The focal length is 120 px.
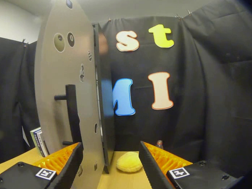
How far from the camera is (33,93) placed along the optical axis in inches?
35.27

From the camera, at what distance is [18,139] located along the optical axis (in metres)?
0.739

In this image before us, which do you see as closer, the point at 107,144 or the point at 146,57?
the point at 107,144

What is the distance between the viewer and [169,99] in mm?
771

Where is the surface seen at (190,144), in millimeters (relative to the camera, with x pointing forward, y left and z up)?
(738, -511, -430)

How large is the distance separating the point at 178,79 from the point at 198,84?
0.513 feet

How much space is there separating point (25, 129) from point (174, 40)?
1.687 metres

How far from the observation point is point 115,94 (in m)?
0.798

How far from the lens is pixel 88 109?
35.5 cm

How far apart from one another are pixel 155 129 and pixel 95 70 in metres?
0.606

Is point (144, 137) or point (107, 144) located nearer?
point (107, 144)

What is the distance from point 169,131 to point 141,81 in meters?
0.454

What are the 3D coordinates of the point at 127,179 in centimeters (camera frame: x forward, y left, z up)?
(48.7, -2.5, -53.0)

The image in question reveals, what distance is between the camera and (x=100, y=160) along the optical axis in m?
0.438

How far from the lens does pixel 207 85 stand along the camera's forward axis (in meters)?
0.677

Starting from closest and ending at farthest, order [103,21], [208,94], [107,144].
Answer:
[107,144], [208,94], [103,21]

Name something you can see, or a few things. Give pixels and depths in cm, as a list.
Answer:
- yellow shoe [129,162]: 56.4 cm

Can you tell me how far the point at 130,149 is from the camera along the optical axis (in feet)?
2.639
